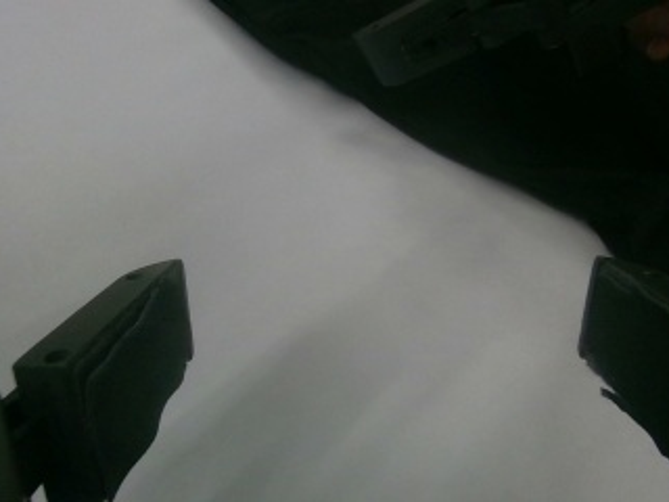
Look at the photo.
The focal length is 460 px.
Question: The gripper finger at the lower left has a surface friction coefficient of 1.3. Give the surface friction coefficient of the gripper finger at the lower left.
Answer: Its surface friction coefficient is 1.3.

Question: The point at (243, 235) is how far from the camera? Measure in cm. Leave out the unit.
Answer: 16.3

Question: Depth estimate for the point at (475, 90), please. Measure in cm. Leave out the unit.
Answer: 21.2

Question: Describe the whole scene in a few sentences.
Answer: Two dark gripper fingers reach in from the lower left and right edges over a pale, mostly empty surface with soft shadows. A very dark area fills the upper right, with a dark, hard-edged device in front of it and a bit of what looks like skin at the far right edge. The image is dim and somewhat blurry.

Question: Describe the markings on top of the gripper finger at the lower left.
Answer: It has small round holes or recesses on its dark upper face.

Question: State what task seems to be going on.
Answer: No clear task can be made out, as the gripper is open with nothing between its fingers.

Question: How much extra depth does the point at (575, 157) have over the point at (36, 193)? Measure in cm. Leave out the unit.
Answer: 4.4

